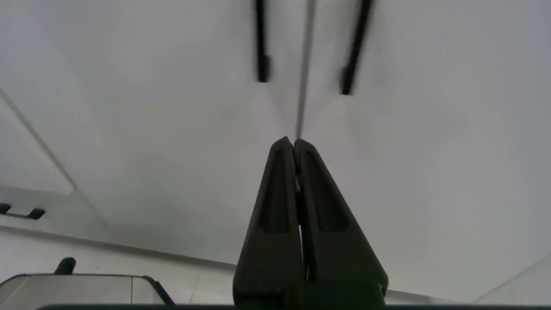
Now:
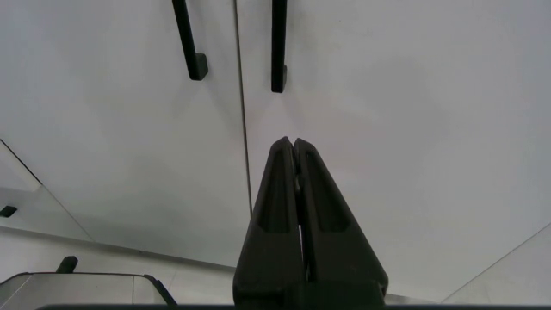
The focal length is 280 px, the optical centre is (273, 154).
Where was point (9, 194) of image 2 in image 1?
[40, 196]
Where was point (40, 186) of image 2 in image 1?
[73, 189]
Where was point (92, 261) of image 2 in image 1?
[113, 262]
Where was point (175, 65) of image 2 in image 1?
[238, 67]
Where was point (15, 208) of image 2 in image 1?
[43, 211]
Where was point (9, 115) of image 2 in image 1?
[55, 119]
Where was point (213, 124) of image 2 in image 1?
[267, 125]
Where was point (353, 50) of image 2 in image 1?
[427, 51]
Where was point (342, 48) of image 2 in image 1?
[416, 50]
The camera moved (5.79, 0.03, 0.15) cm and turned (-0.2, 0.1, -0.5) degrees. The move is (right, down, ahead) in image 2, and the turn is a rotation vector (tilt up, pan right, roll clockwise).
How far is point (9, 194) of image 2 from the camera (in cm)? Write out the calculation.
In image 1: (40, 196)
Lens distortion: small
With the camera's turn undone = (40, 196) rotated by (0.2, -0.1, 0.5) degrees = (39, 193)
Disparity in x = 39 − 9 = 30 px
Pixels from centre = 39 − 273 = -234 px
Depth = (focal length × move right − pixels from centre × move ahead) / disparity = (280 × 5.79 − (-234) × 0.15) / 30 = (1621.2 − (-35.1)) / 30 = 1656.3 / 30 = 55.2 cm
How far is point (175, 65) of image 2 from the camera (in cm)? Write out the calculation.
In image 1: (238, 67)
Lens distortion: small
With the camera's turn undone = (238, 67) rotated by (0.2, -0.1, 0.5) degrees = (238, 66)
Disparity in x = 238 − 175 = 63 px
Pixels from centre = 238 − 273 = -35 px
Depth = (focal length × move right − pixels from centre × move ahead) / disparity = (280 × 5.79 − (-35) × 0.15) / 63 = (1621.2 − (-5.25)) / 63 = 1626.45 / 63 = 25.8 cm
